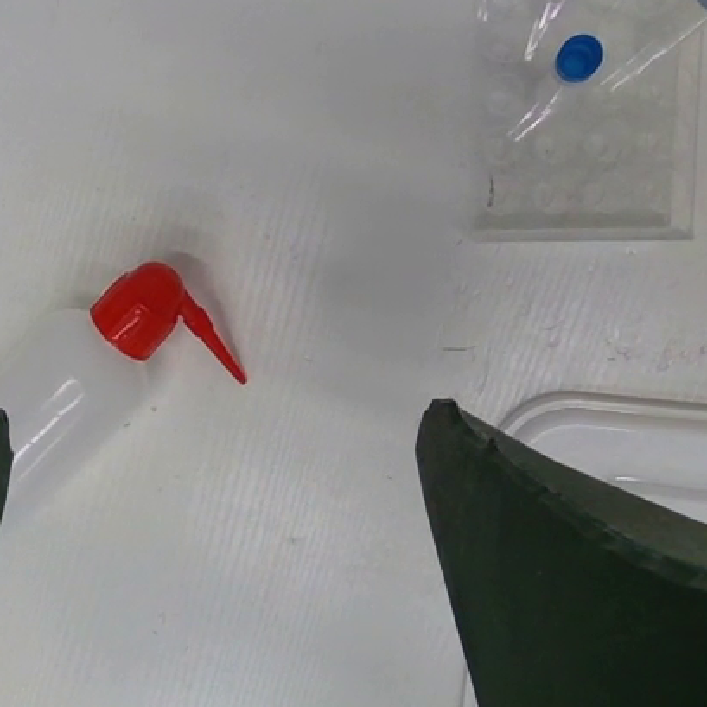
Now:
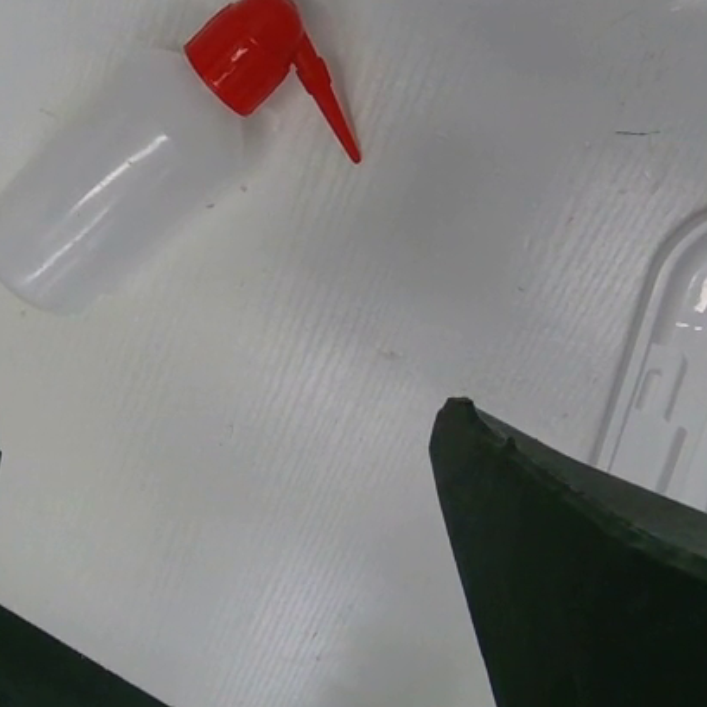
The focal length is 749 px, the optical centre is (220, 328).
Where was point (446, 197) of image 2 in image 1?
[319, 407]
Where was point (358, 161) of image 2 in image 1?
[244, 382]
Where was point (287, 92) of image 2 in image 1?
[179, 335]
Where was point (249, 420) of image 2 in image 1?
[178, 608]
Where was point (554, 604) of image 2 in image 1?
on the gripper
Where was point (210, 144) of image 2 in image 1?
[117, 385]
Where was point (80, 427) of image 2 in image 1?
[28, 627]
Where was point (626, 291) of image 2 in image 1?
hidden
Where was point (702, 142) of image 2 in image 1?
[507, 353]
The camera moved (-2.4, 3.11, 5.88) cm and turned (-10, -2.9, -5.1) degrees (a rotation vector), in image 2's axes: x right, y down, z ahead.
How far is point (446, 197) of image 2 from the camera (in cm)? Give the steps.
Match in image 1: (319, 407)
Lens distortion: small
With the camera's turn undone = (319, 407) rotated by (10, 2.9, 5.1) degrees = (356, 286)
Parallax in x = 356 - 446 = -90 px
Pixels from centre = 356 - 220 = 136 px
Depth = (focal length · move right - pixels from centre · move ahead) / parallax = (749 · (-2.4) - 136 · 5.88) / (-90) = (-1797.6 - 799.68) / (-90) = -2597.28 / (-90) = 28.9 cm
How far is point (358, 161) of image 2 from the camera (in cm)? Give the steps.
Match in image 1: (244, 382)
Lens distortion: small
With the camera's turn undone = (244, 382) rotated by (10, 2.9, 5.1) degrees = (283, 255)
Parallax in y = 255 - 161 = 94 px
Pixels from centre = 255 - 328 = -73 px
Depth = (focal length · move down - pixels from centre · move ahead) / parallax = (749 · 3.11 - (-73) · 5.88) / 94 = (2329.39 - (-429.24)) / 94 = 2758.63 / 94 = 29.3 cm
